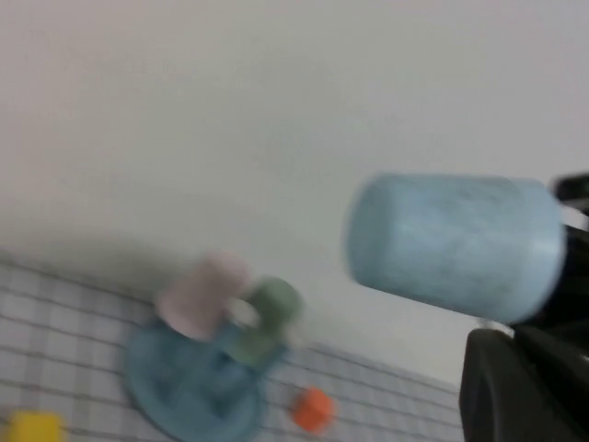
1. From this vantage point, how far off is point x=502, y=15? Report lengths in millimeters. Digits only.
622
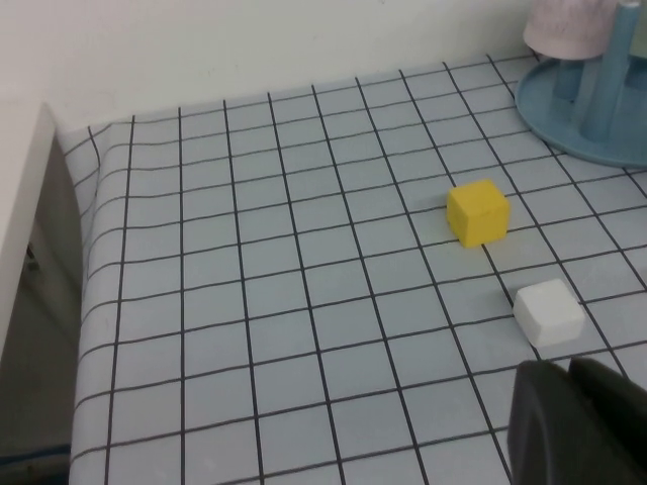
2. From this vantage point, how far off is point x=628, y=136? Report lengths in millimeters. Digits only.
569
